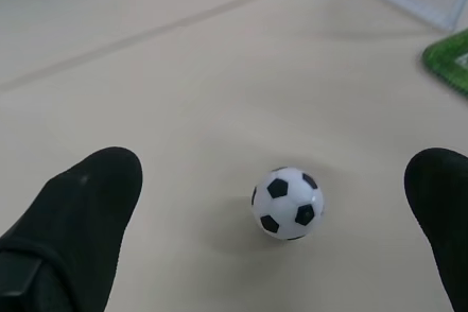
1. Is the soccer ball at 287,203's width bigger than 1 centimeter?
yes
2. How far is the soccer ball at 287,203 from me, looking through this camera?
Maybe 13.3 centimeters.
